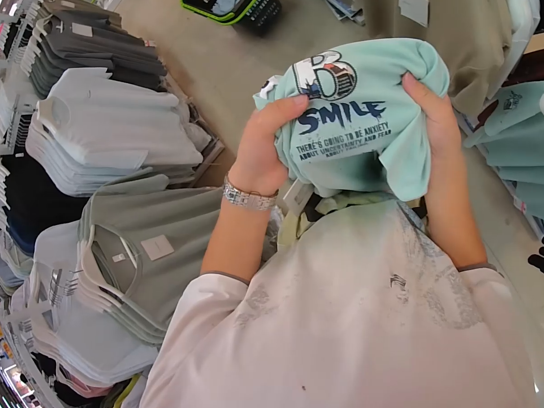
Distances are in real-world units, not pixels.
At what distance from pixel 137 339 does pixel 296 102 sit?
692 millimetres

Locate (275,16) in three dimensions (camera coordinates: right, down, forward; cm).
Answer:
(-1.6, -105.8, 131.0)

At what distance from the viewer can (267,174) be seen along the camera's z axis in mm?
288

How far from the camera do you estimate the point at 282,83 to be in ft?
0.791

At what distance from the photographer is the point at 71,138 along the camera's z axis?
0.644m

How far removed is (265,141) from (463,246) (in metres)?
0.286

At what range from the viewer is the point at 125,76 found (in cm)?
99.7

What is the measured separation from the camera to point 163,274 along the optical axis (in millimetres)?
668

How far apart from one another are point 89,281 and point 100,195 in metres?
0.237

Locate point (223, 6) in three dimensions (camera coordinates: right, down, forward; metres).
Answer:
(-0.339, -1.167, 1.334)

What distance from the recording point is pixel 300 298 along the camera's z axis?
0.878 ft

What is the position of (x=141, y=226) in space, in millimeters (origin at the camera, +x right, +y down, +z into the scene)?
(-364, 66, 707)

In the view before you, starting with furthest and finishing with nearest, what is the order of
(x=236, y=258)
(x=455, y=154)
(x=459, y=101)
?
1. (x=459, y=101)
2. (x=236, y=258)
3. (x=455, y=154)

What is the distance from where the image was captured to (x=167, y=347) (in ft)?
0.932

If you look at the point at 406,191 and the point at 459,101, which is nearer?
the point at 406,191

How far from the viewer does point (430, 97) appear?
0.217m

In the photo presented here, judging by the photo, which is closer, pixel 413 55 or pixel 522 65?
pixel 413 55

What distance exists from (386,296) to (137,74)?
4.353ft

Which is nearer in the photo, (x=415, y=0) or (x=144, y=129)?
(x=415, y=0)

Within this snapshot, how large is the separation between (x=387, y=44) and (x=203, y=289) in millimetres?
364

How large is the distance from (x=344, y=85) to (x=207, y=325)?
0.302 metres

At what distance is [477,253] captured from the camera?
0.995ft

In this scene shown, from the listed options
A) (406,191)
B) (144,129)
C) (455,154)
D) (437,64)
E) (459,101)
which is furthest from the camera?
(144,129)
